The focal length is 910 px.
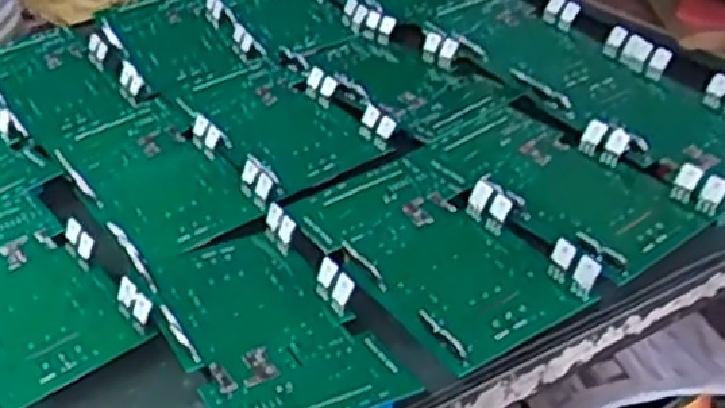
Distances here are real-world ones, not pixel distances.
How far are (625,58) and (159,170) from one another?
0.543m

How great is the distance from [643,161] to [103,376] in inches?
20.18

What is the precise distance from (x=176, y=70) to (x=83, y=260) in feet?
1.187

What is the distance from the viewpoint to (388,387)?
0.577 metres

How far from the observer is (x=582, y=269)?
2.214 ft

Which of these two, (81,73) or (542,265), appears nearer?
(542,265)

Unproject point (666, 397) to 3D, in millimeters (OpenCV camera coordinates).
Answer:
(279, 178, 847)

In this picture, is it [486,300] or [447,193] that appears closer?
[486,300]

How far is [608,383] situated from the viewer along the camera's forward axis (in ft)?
2.936

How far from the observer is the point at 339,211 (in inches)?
29.74

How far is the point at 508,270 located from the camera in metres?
0.693

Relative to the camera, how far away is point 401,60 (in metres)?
1.045

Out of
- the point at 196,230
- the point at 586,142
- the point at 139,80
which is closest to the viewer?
the point at 196,230

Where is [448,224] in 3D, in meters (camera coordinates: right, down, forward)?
(0.070, 0.017, 0.745)

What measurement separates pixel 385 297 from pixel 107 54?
1.712 feet

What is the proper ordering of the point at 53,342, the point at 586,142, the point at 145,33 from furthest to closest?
the point at 145,33
the point at 586,142
the point at 53,342

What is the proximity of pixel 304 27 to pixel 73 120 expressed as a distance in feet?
1.081

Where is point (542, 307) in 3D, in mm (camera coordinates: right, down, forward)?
(129, 74, 660)

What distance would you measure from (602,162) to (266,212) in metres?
0.318

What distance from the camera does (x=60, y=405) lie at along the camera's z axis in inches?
24.98

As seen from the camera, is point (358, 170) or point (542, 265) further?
point (358, 170)

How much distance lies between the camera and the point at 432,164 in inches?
32.58

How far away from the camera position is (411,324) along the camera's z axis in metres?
0.646
